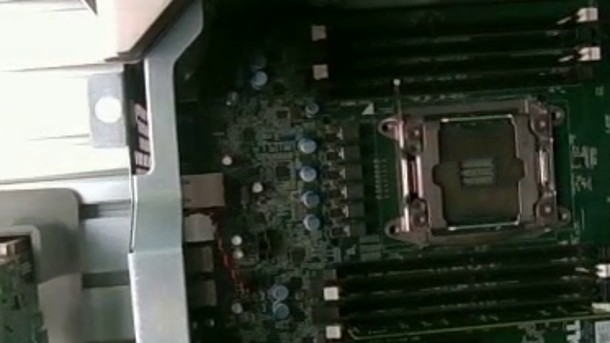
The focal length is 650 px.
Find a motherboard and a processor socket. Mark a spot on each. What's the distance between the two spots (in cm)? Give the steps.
Motherboard: at (458, 211), depth ~ 34.8 cm
Processor socket: at (476, 164), depth ~ 34.7 cm
Gap in the image plane ~ 2.7 cm
Depth gap = 34.8 - 34.7 = 0.1 cm
Distance = sqrt(gap in the image plane**2 + depth gap**2) = sqrt(2.7**2 + 0.1**2) = 2.7 cm
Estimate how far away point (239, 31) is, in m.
0.344
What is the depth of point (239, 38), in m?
0.345
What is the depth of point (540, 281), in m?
0.349
